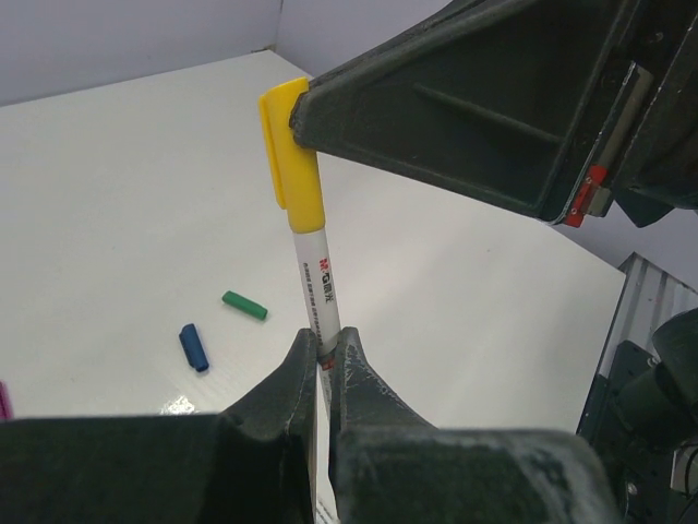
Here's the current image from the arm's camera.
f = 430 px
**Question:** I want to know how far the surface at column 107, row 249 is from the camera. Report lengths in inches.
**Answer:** 15.6 in, roughly.

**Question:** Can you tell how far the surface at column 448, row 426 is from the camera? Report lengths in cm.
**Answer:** 36.8 cm.

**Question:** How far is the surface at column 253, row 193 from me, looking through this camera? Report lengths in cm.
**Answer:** Somewhere near 50.5 cm.

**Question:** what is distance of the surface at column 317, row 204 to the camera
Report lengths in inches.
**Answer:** 5.1 in from the camera.

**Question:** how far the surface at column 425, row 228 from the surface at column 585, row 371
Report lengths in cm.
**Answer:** Somewhere around 24.4 cm.

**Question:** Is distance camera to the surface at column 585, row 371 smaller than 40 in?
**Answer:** yep

